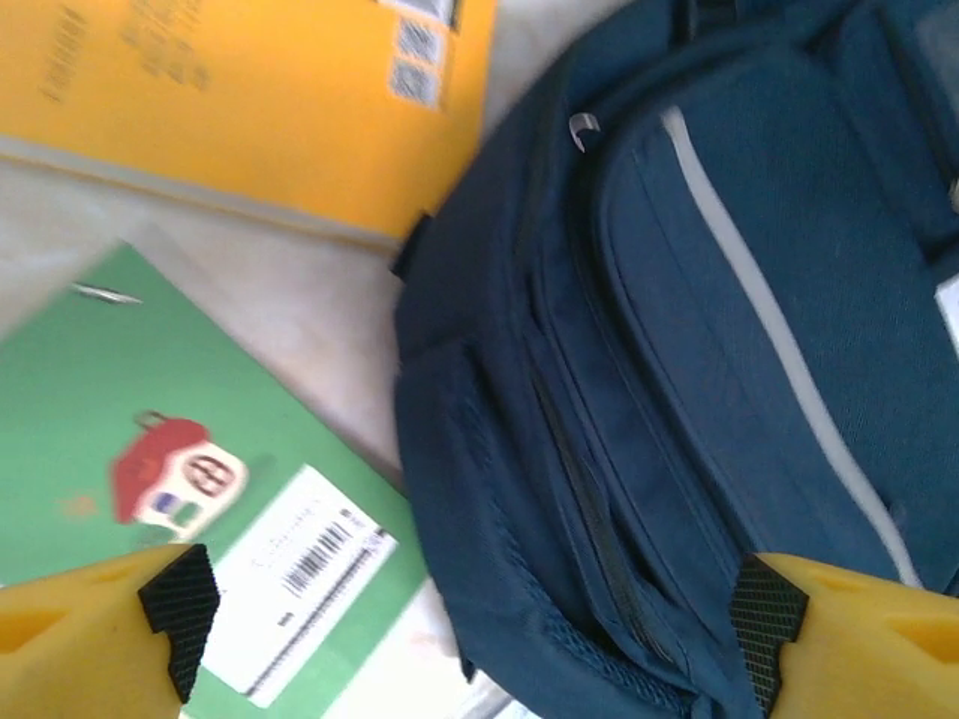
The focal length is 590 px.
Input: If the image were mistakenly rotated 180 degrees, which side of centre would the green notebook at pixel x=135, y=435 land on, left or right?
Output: right
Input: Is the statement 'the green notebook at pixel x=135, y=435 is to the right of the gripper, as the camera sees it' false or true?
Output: false
